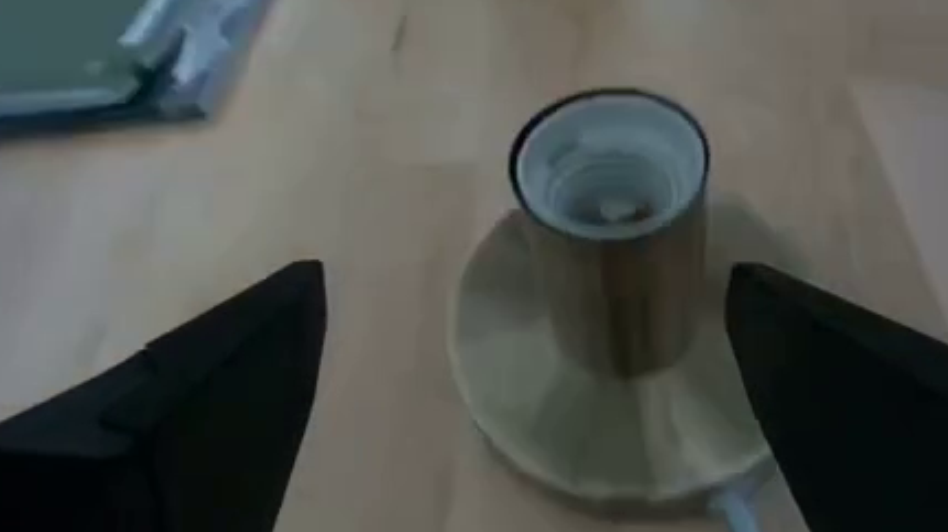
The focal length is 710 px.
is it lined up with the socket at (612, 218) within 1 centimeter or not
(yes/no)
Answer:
No.
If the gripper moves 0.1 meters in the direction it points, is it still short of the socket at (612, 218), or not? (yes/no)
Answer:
No.
